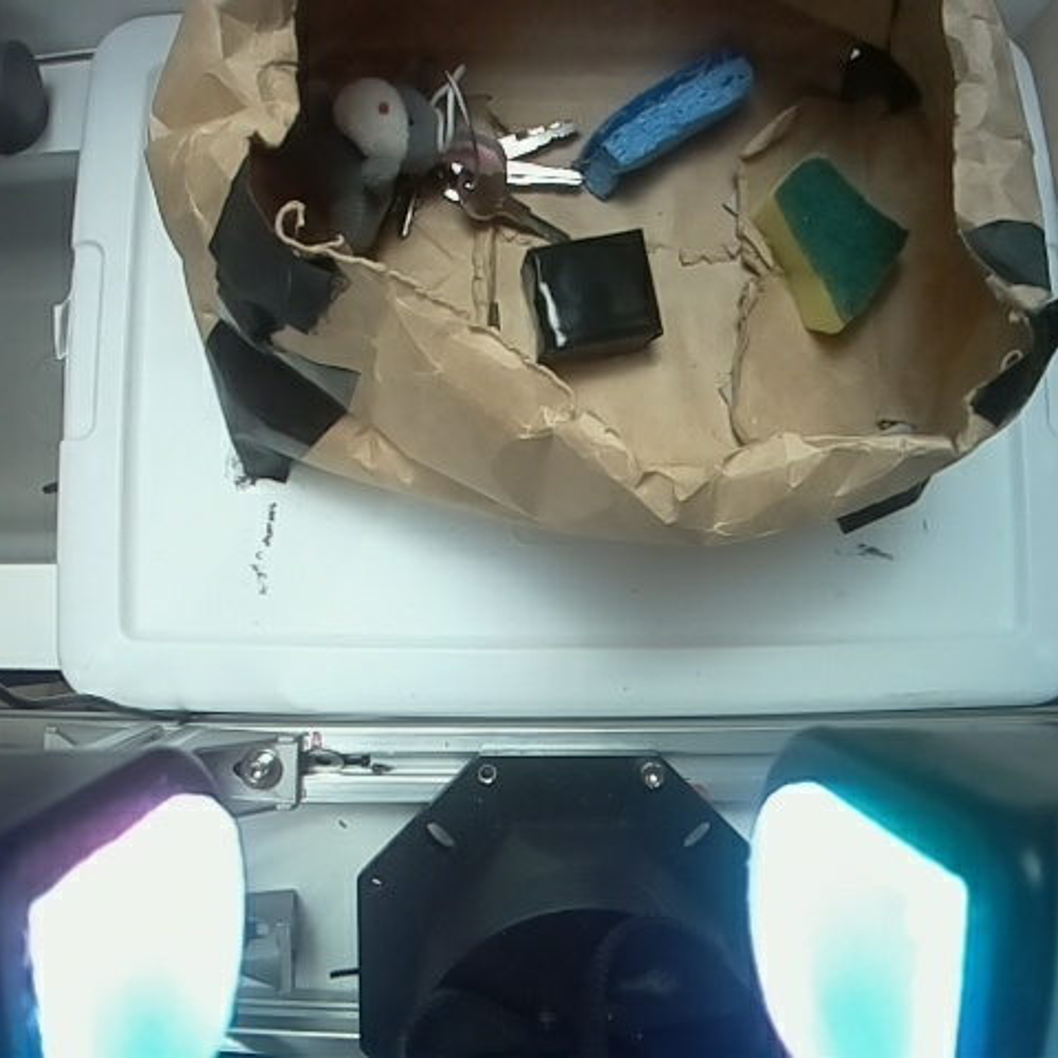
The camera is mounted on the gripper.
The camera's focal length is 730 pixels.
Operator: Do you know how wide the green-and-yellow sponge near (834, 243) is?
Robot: Approx. 5.3 centimetres
